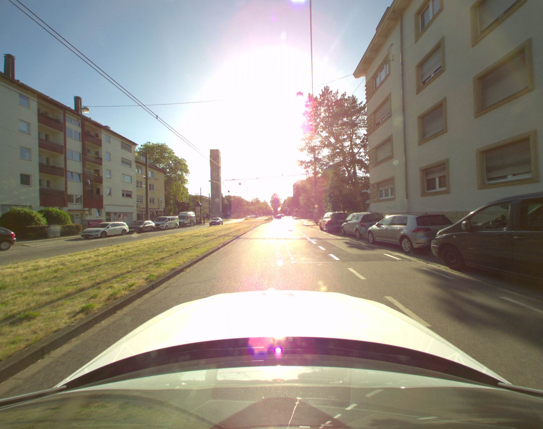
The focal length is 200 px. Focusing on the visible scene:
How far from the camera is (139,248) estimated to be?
347 inches

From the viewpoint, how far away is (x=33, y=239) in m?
18.0

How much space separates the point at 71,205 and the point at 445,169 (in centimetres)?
3831

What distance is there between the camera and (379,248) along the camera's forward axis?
8.83 m

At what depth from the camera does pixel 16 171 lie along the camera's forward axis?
2045cm

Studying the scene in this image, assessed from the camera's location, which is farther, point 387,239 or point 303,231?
point 303,231

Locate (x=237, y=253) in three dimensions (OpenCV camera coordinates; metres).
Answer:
(-1.51, 1.59, 8.04)

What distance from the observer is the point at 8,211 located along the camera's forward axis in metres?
19.8

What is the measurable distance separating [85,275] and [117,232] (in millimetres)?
20403

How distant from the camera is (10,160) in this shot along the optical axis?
65.6 ft

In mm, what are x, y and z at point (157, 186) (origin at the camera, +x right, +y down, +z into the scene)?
(-26626, -5926, 45875)

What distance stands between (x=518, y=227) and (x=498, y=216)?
16.4 inches

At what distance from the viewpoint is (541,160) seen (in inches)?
268

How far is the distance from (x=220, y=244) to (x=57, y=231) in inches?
790

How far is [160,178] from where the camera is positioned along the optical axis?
47.4m

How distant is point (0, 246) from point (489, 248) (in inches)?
902

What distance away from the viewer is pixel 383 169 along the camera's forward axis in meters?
16.7

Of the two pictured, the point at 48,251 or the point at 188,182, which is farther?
the point at 188,182

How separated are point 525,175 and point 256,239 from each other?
12.0m

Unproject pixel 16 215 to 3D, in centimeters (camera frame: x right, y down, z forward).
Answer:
(-2333, 20, 1830)

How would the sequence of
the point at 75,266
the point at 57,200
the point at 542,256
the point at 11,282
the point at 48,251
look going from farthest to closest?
the point at 57,200, the point at 48,251, the point at 75,266, the point at 11,282, the point at 542,256

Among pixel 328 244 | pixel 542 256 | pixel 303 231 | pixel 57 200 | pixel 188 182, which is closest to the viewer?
pixel 542 256

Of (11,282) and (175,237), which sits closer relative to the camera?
(11,282)
